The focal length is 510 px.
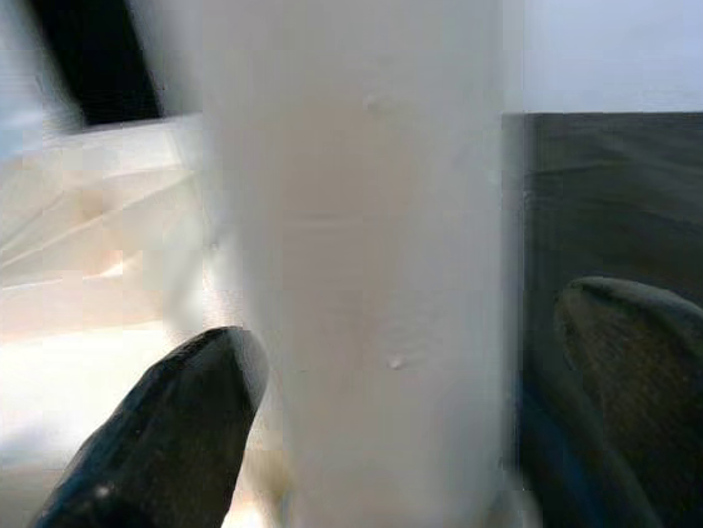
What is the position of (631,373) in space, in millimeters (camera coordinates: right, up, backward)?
(43, -17, -76)

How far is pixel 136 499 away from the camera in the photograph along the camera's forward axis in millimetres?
66

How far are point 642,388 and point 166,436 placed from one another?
2.73 inches

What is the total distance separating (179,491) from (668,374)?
0.230 ft

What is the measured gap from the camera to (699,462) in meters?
0.06

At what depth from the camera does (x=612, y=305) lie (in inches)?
3.20

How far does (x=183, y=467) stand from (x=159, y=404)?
12 millimetres

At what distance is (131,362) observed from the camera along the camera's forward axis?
24.0cm

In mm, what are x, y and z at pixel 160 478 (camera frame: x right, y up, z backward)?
(-26, -30, -70)

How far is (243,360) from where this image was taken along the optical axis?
0.280 feet

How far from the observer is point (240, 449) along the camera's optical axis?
8.2cm

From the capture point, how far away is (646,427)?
0.07m

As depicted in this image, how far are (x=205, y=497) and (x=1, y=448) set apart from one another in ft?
0.57

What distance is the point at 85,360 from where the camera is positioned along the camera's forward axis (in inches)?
9.51

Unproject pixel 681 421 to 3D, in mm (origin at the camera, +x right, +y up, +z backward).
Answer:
(44, -21, -66)

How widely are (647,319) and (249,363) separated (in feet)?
0.21

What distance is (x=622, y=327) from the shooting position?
0.08m
